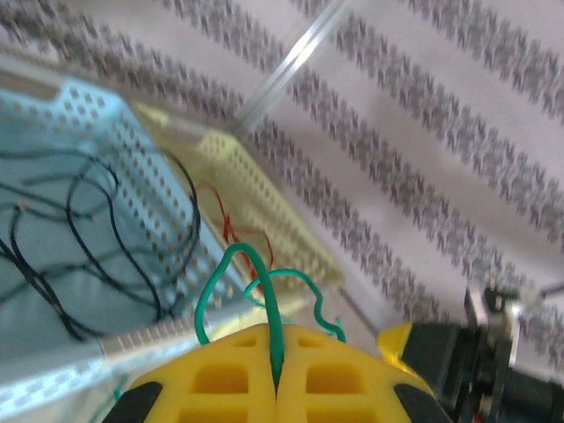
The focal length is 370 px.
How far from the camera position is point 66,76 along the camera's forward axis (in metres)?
0.357

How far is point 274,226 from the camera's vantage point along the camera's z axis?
0.547m

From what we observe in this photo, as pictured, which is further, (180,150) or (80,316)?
(180,150)

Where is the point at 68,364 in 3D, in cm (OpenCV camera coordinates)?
(-9.9, 7.1, 16.7)

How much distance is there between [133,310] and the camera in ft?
1.038

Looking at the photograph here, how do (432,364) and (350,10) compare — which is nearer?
(432,364)

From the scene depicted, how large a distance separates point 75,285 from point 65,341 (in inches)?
2.01

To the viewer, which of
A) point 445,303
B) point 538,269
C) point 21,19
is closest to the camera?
point 21,19

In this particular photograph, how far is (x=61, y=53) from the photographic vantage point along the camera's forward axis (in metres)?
0.477

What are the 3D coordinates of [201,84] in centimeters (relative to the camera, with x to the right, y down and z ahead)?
(-15.1, -23.8, 68.4)

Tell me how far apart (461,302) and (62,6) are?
0.732 metres

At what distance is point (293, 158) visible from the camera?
2.580 ft

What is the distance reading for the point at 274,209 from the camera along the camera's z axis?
549 millimetres

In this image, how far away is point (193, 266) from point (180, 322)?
0.354 ft

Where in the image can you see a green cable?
[271,311]

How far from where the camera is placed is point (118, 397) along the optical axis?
25.4 cm

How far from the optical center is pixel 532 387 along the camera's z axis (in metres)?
0.275

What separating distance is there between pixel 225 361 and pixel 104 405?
0.760 ft
